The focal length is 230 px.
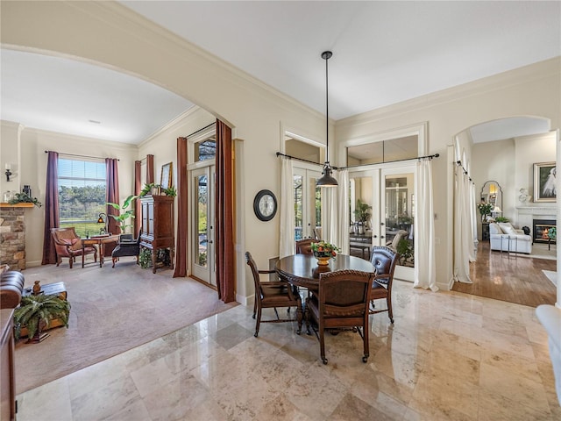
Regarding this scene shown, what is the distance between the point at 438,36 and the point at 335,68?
1.25 meters

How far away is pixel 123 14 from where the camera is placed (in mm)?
2291

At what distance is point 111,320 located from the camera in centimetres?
310

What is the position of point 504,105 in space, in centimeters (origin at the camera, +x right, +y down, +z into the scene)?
(346, -162, 356)

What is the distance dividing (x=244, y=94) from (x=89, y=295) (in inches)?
167

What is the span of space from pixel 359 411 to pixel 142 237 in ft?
18.4

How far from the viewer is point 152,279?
4785mm

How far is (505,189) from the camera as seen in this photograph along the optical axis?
835 centimetres

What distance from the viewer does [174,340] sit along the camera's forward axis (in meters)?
2.64

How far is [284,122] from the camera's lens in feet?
13.8

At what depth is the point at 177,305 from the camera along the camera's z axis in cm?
356

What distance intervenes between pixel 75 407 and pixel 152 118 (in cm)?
507

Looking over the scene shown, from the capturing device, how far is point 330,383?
197 centimetres

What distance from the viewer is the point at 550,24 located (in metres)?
2.56

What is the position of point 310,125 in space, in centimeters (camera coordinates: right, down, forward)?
(63, -177, 483)

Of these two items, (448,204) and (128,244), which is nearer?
(448,204)

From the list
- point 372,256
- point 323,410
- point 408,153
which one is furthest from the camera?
point 408,153

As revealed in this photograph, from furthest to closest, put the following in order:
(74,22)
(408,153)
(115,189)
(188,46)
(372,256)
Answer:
1. (115,189)
2. (408,153)
3. (372,256)
4. (188,46)
5. (74,22)

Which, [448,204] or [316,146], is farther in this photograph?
[316,146]

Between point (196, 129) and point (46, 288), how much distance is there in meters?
3.48

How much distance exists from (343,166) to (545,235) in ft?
23.5

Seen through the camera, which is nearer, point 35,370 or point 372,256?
point 35,370

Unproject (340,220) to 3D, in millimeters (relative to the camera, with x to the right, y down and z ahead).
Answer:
(1402, 235, 5383)
